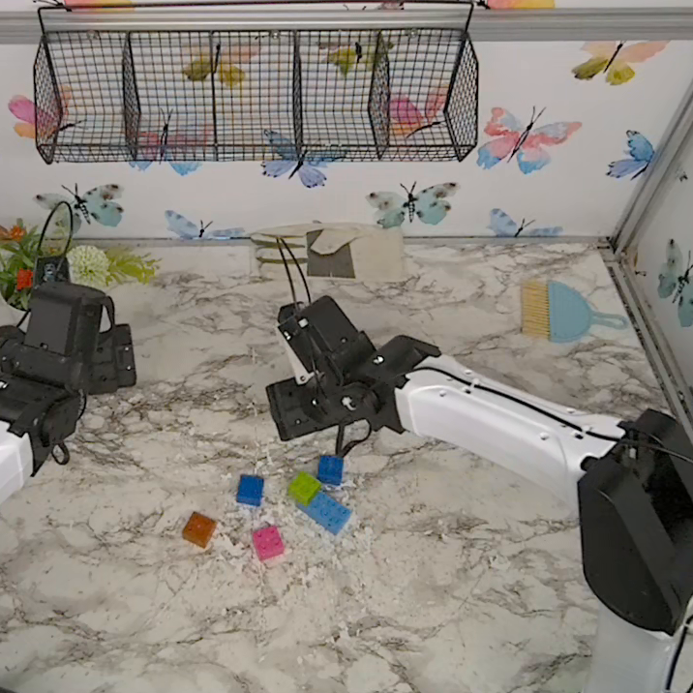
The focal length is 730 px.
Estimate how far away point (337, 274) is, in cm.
119.9
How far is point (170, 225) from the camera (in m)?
1.255
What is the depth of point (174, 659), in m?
0.822
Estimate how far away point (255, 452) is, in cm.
98.9
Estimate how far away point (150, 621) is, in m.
0.848
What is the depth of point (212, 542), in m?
0.909
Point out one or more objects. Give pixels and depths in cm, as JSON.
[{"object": "long blue lego brick", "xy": [325, 510], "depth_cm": 92.1}, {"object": "orange lego brick", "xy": [199, 528], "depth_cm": 90.0}, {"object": "small blue lego brick", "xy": [249, 490], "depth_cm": 93.3}, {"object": "pink lego brick", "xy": [267, 540], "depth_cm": 88.9}, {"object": "green lego brick", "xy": [304, 487], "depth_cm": 91.8}, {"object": "potted flower plant", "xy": [18, 249], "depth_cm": 98.3}]
